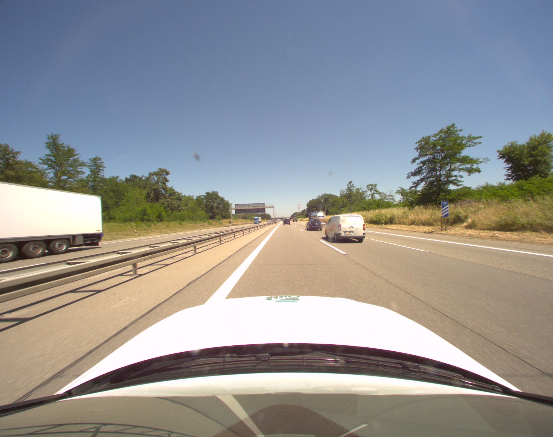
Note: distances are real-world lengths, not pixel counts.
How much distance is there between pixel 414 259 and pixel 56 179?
181 ft

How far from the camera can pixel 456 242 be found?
12.3 meters

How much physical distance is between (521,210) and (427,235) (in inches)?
228

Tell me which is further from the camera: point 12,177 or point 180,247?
point 12,177

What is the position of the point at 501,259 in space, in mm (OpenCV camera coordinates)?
(7856, 1477, 7353)

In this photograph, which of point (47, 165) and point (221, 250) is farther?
point (47, 165)

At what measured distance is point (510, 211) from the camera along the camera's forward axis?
51.4ft

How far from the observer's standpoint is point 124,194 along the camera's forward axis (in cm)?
4434

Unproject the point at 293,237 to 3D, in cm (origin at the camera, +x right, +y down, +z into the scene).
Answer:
(111, 171, 1808)

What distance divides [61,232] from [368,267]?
1803 cm

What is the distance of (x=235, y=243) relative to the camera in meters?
14.0

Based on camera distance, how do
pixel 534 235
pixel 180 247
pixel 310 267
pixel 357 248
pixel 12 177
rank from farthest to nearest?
pixel 12 177 > pixel 534 235 > pixel 357 248 > pixel 180 247 > pixel 310 267

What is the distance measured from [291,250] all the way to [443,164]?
112 feet

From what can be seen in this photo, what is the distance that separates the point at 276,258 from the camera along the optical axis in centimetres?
811

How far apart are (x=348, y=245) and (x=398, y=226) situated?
19669mm

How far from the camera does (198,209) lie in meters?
78.4

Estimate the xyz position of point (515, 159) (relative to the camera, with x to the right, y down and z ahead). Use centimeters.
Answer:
(5562, -1341, 4888)

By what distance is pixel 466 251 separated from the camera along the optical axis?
9028 mm

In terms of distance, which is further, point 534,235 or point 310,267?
point 534,235

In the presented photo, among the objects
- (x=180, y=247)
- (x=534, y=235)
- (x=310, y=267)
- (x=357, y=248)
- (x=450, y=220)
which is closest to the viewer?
(x=310, y=267)

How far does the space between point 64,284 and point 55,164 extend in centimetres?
5570

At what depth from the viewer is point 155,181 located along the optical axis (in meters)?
58.0

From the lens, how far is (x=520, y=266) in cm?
623
